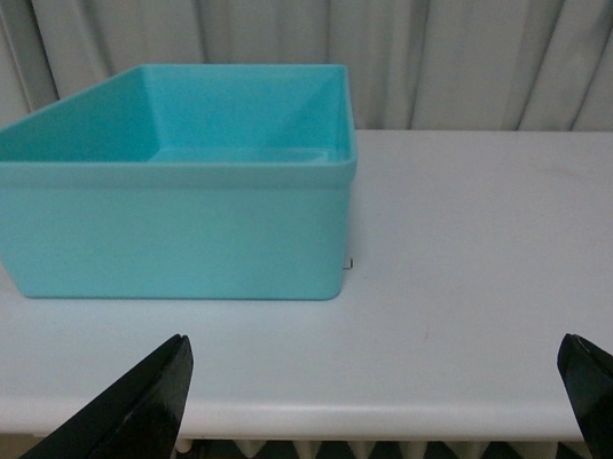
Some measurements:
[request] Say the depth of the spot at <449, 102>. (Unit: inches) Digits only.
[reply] 23.0
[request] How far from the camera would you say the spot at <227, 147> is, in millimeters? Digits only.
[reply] 592
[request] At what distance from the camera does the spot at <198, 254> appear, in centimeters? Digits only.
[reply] 30.1
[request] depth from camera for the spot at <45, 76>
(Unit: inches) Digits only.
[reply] 23.3
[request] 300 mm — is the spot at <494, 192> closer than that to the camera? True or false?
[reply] false
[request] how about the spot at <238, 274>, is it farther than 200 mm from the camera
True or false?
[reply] true
